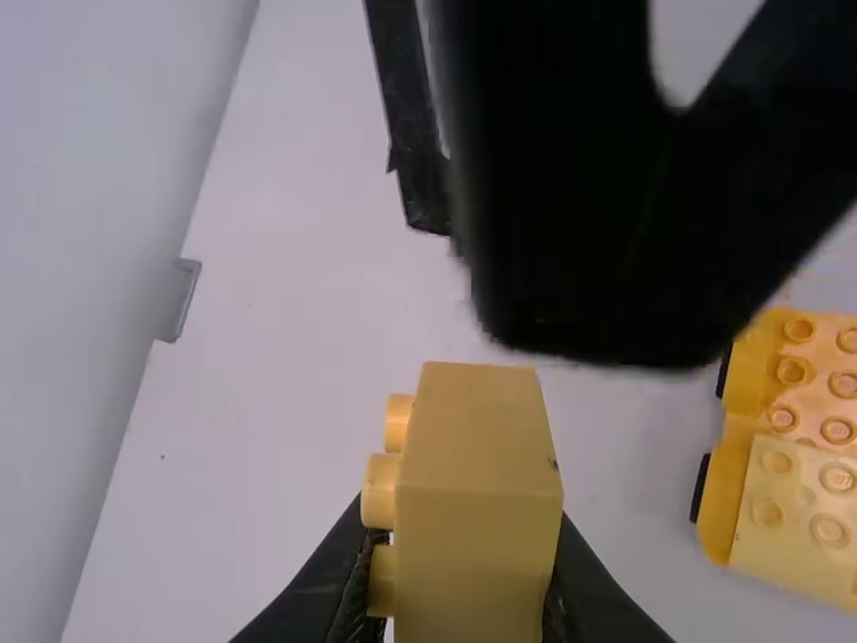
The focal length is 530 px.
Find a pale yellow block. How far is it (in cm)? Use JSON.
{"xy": [796, 532], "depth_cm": 16.0}
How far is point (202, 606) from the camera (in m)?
0.320
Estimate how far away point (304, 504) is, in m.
0.299
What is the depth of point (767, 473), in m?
0.166
